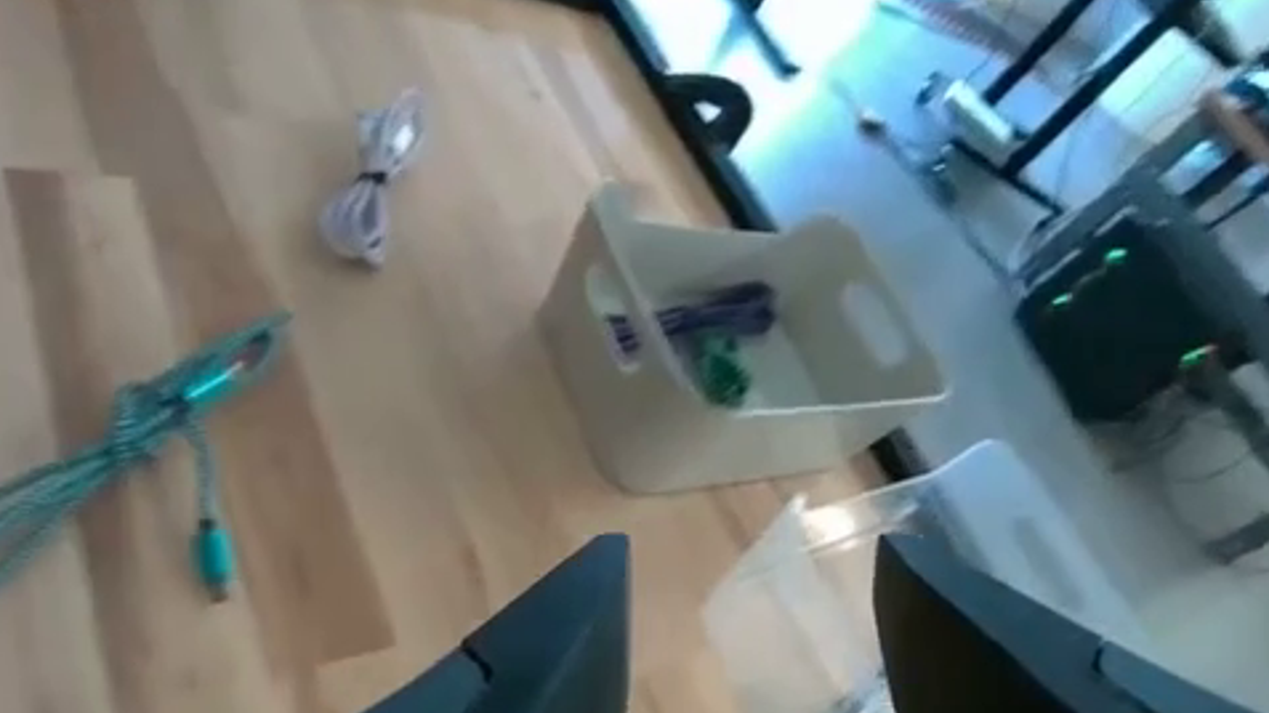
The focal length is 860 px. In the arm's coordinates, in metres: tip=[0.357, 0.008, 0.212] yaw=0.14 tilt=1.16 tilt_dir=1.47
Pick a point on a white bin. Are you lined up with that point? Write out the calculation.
White bin: pixel (842, 365)
Where the gripper would land if lowered vertically: below the image
Error right in the image ≈ 0.205 m
Error up in the image ≈ 0.315 m
Image right, in the arm's axes = (cos(yaw), sin(yaw)) = (cos(0.14), sin(0.14)) = (0.990, 0.140)
Image up, in the arm's axes = (-sin(yaw), cos(yaw)) = (-0.140, 0.990)
Move = error right · image right + error up · image up = 0.205 · (0.990, 0.140) + 0.315 · (-0.140, 0.990) = (0.159, 0.341) m
Goal = tip + move = (0.357, 0.008) + (0.159, 0.341) = (0.516, 0.349) m
Length of the move = √(0.159² + 0.341²) = 0.376 m
Lined up (within 0.02 m)? 0.376 ≥ 0.02, so no
